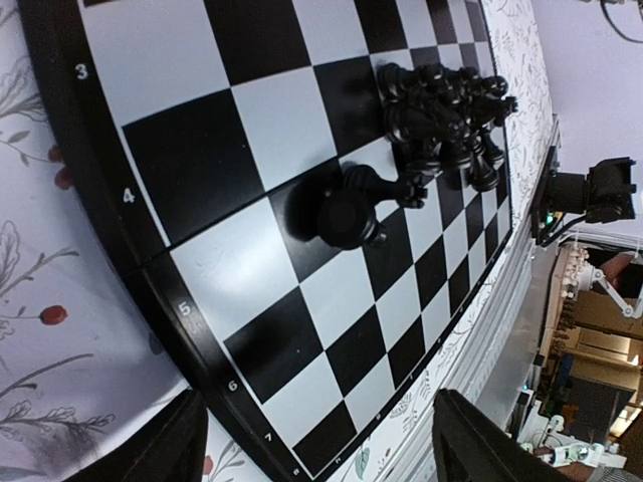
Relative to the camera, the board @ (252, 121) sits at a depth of 3.7 in.
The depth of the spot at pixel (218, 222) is 3.6 in.
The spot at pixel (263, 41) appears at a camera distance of 3.6 in.
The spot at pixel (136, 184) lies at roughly 2.9 in from the camera.
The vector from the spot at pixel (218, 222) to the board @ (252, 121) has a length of 1.2 in.
